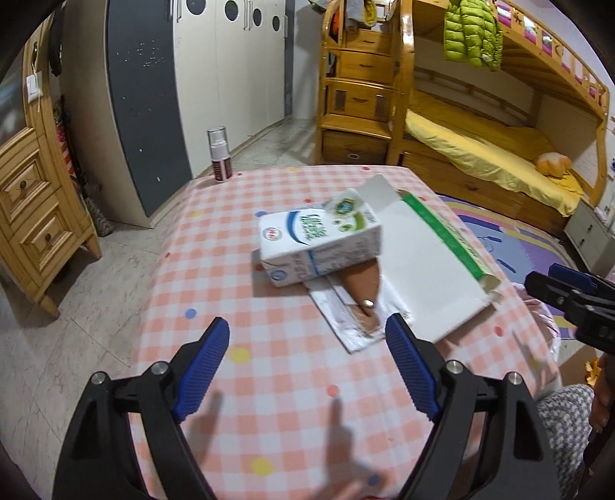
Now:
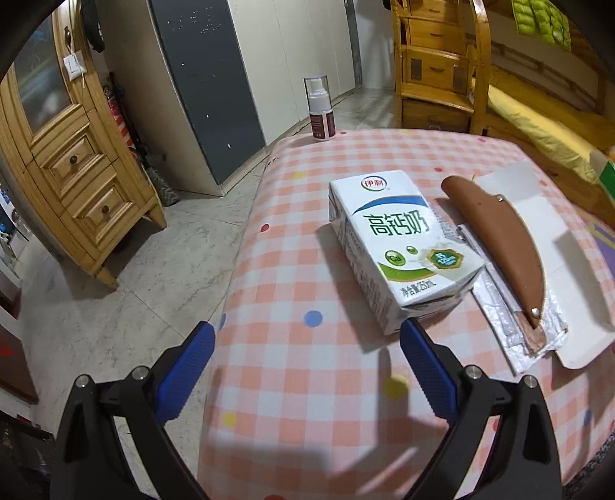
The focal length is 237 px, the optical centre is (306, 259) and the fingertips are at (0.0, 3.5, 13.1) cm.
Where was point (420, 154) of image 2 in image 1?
[297, 189]
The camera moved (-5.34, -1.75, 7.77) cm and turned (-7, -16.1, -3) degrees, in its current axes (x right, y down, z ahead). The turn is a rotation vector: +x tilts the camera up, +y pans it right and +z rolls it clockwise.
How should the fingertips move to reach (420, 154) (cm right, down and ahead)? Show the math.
Same point in image 1: (297, 189)
Lens distortion: too large to triangulate
Depth ~ 25.1 cm
Right of the camera ~ 14.3 cm
Down from the camera ~ -13.1 cm
From the fingertips = (right, down, depth) - fingertips = (14.3, -13.1, 25.1) - (0.0, 3.5, 13.1) = (14.3, -16.6, 12.0) cm
Would closing now pinch that exact spot? no
